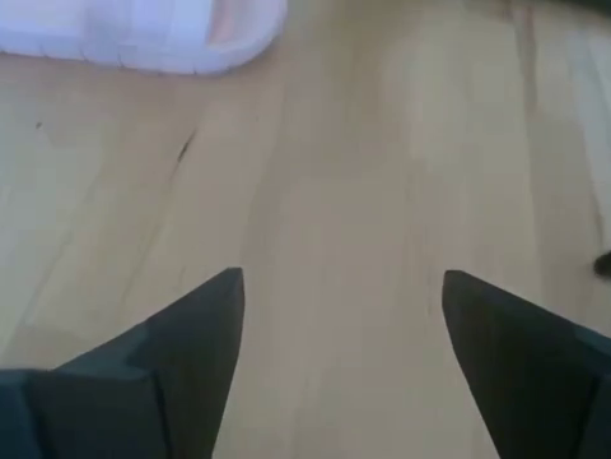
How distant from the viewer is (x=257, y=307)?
22.4 centimetres

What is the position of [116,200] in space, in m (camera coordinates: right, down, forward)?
(-0.110, -0.017, 0.236)

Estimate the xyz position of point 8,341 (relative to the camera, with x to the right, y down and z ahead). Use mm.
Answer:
(-143, 54, 195)

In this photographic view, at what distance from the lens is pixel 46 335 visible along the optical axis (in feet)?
0.651

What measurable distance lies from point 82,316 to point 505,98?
343 mm

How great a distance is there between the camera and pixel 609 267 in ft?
0.873

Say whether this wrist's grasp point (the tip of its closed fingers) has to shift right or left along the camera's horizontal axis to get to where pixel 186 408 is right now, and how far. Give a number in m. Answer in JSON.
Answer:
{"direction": "left", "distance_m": 0.031}

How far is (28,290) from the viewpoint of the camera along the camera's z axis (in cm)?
20.6

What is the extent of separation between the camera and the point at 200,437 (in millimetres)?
87

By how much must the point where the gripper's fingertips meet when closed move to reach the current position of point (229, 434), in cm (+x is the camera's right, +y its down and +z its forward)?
(-4.5, 7.9, 8.5)

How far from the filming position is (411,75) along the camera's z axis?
33.0cm

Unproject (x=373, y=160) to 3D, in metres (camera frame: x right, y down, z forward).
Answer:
(0.047, -0.048, 0.284)

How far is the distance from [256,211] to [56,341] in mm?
124

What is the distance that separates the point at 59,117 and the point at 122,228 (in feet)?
0.296

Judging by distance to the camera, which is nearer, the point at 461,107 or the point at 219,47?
the point at 219,47

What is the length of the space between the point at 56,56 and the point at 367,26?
240 mm

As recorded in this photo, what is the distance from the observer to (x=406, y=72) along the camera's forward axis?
33.1cm

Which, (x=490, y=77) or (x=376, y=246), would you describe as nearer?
(x=376, y=246)

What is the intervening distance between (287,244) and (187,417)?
0.171 metres

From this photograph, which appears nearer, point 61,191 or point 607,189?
point 61,191

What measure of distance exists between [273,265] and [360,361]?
0.071 m

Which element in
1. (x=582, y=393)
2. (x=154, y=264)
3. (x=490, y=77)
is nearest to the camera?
(x=582, y=393)

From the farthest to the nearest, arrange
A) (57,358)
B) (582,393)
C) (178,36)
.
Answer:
(178,36)
(57,358)
(582,393)

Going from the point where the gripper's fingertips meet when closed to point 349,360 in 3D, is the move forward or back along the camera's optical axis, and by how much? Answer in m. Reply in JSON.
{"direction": "forward", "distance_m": 0.110}

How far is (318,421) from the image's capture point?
204mm

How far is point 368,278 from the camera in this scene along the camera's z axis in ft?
0.798

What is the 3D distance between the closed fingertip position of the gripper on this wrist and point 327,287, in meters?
0.128
